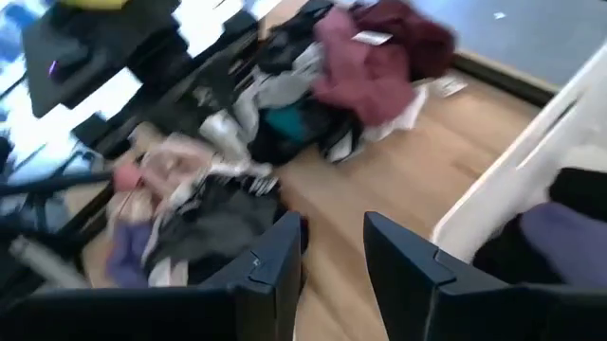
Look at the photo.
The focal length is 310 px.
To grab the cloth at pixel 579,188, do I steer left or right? right
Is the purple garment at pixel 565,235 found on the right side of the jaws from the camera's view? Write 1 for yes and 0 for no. 1
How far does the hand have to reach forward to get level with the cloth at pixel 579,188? Roughly 231 millimeters ahead of the tips.
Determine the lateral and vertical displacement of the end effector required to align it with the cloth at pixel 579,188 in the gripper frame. Move the gripper 305 millimeters right and 89 millimeters down.
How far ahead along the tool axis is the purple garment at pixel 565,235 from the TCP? About 177 millimeters along the axis.
